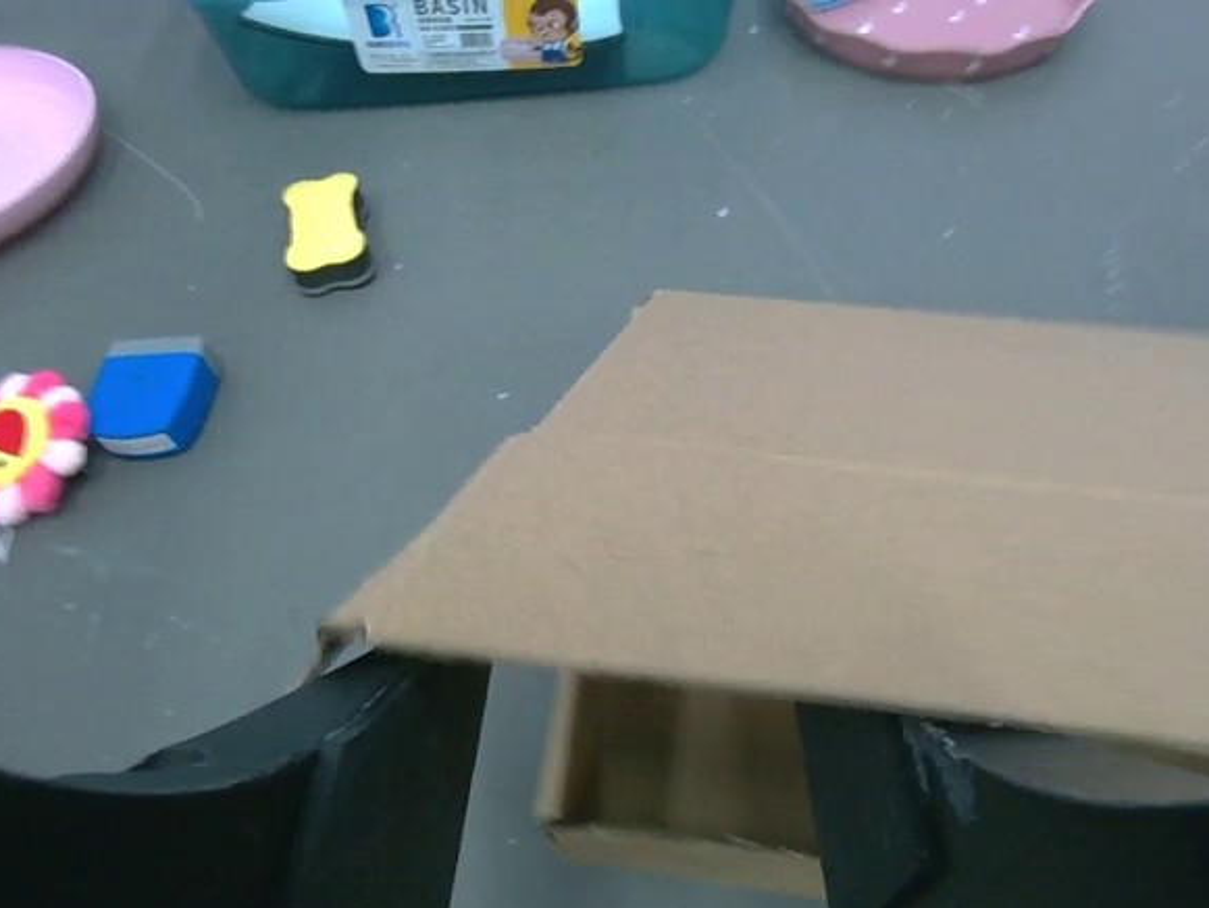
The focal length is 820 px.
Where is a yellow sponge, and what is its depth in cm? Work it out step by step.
Pixel: (325, 259)
Edge pixels: (290, 240), (362, 228)
Size in pixels = sqrt((362 - 290)**2 + (240 - 228)**2) = 73 px
Actual size ~ 3.5 cm
Distance = focal length * actual size / size in pixels = 820 * 3.5 / 73 = 39.3 cm
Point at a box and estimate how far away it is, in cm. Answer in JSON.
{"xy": [1006, 521], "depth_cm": 12.7}
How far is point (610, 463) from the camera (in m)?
0.14
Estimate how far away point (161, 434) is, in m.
0.33
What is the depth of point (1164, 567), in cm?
11.7
